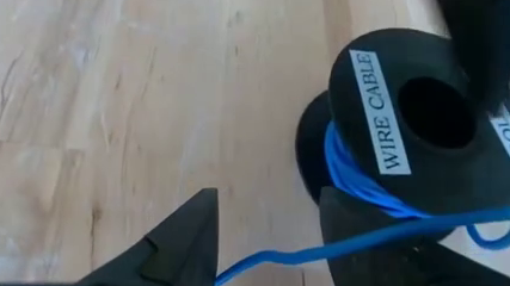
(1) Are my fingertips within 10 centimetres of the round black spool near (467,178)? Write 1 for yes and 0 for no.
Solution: 1
